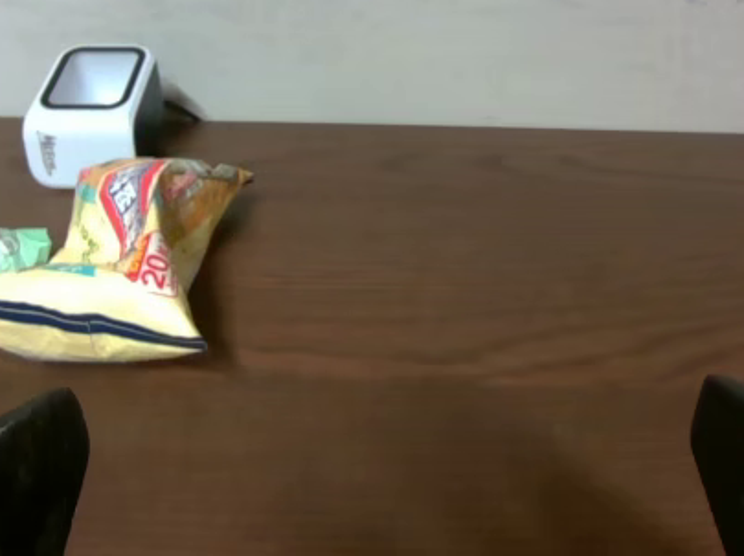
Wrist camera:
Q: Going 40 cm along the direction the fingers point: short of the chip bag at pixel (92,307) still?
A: No
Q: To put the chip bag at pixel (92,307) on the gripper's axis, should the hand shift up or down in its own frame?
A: Down
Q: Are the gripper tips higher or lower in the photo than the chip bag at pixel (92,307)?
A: Lower
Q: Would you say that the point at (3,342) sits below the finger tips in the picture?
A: No
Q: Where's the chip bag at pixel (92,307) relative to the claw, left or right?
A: Left
